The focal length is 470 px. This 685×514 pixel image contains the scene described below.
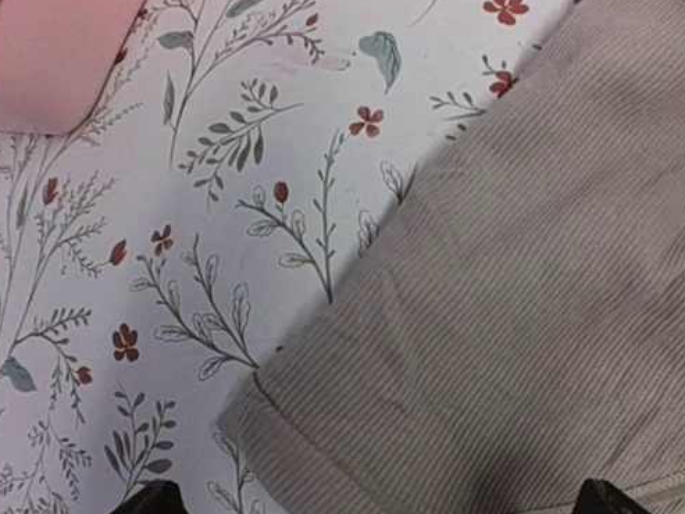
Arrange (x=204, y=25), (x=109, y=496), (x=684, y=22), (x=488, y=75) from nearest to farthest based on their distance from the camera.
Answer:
(x=684, y=22)
(x=488, y=75)
(x=109, y=496)
(x=204, y=25)

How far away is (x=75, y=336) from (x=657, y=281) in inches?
8.85

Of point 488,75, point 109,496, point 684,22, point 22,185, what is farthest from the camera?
point 22,185

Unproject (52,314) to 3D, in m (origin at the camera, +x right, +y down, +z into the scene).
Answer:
(-0.143, 0.027, 0.202)

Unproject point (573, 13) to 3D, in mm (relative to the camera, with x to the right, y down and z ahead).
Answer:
(73, -80, 127)

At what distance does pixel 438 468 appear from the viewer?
119 millimetres

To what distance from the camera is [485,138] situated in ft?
0.428

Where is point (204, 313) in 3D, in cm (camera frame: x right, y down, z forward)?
(-5.0, 2.0, 16.8)

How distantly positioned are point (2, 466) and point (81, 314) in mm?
119

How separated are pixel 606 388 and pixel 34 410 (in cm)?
24.9

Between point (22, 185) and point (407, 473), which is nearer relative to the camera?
point (407, 473)

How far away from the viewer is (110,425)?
0.579 feet

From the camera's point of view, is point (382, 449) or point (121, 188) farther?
point (121, 188)

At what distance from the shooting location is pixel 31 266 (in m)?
0.216

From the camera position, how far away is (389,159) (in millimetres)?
153

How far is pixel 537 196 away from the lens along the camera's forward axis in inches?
4.71

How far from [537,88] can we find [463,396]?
0.091 meters

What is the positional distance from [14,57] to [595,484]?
0.823 ft

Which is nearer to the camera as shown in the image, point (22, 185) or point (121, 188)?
point (121, 188)

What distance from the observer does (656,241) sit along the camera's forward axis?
105 mm

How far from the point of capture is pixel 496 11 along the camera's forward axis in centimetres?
15.0

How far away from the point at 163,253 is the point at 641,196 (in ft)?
0.552

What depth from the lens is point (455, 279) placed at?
0.406 feet
